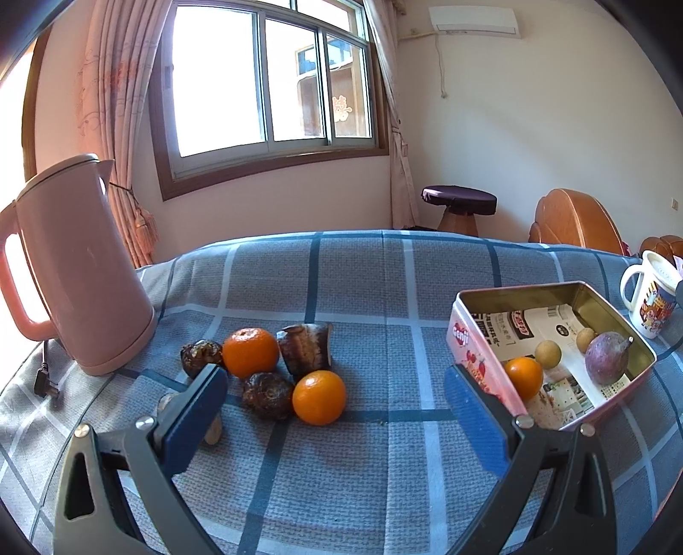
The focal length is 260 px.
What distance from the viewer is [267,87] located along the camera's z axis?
3.361 ft

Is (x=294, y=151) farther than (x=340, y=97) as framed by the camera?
No

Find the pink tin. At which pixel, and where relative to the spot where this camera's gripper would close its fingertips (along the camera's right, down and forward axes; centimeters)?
(474, 354), offset (10.4, 1.2, 3.9)

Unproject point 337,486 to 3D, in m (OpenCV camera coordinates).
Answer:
(0.002, 0.117, 0.125)

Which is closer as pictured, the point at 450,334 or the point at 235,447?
the point at 235,447

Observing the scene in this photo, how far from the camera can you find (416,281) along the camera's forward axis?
27.0 cm

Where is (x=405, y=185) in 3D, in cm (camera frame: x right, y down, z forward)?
(63.8, -95.1, 211.9)

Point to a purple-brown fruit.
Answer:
(606, 357)

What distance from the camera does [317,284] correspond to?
27.9 centimetres

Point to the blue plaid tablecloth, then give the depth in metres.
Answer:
(384, 299), 0.267 metres

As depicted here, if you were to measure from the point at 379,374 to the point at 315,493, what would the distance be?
0.354ft

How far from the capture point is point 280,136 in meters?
1.276

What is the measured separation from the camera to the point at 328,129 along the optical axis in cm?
149.3

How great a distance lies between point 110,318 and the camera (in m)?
0.203

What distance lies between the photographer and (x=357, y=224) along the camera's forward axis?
192.2cm

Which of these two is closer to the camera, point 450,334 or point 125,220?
point 450,334

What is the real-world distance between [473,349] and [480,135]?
7.859ft

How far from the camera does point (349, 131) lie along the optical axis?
1.726 meters

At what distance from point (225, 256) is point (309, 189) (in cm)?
127.2

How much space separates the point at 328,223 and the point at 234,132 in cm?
84.1
